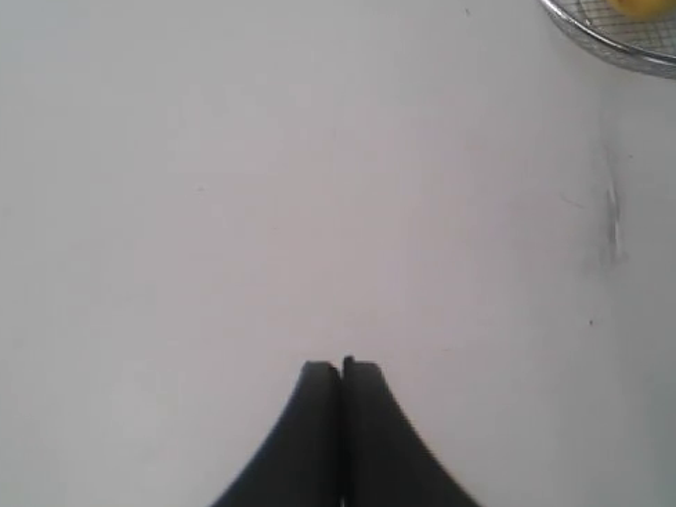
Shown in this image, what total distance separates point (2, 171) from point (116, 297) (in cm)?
11.5

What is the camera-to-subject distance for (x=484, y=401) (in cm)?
35.3

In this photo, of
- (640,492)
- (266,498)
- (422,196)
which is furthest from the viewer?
(422,196)

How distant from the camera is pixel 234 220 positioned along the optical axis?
396 millimetres

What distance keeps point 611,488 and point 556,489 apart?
26 millimetres

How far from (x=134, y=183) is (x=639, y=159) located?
0.972ft

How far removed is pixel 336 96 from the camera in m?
0.422

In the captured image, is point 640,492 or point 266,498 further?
point 640,492

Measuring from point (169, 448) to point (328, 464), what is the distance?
0.290m

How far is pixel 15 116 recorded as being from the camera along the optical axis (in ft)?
1.412

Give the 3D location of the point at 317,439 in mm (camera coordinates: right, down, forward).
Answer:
(-3, 24, 89)

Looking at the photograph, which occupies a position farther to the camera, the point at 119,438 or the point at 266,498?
the point at 119,438

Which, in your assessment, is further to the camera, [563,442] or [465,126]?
[465,126]

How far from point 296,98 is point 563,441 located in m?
0.248

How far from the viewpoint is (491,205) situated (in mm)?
391

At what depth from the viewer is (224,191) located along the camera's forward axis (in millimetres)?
403

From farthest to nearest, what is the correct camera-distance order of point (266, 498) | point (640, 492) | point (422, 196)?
1. point (422, 196)
2. point (640, 492)
3. point (266, 498)

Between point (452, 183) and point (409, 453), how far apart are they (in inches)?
12.71

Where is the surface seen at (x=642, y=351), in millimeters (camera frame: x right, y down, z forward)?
(156, 50, 355)

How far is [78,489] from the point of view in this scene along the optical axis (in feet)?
1.145

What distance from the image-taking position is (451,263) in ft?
1.247

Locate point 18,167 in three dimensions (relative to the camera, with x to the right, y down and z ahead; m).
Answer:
(-0.196, -0.053, 0.417)

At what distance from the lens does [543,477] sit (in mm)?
337
